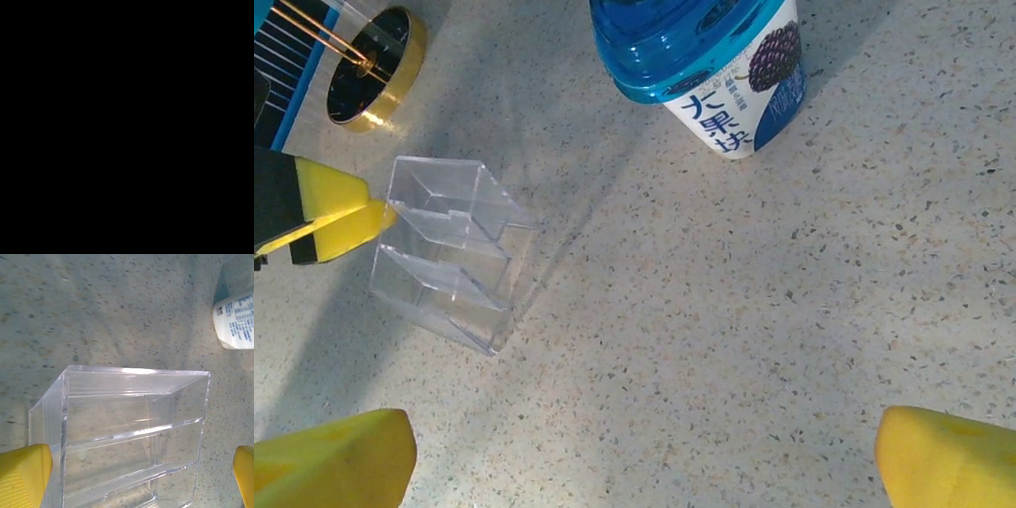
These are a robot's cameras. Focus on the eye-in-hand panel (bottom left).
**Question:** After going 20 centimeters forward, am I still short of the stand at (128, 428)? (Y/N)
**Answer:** N

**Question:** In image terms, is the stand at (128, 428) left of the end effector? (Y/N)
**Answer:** Y

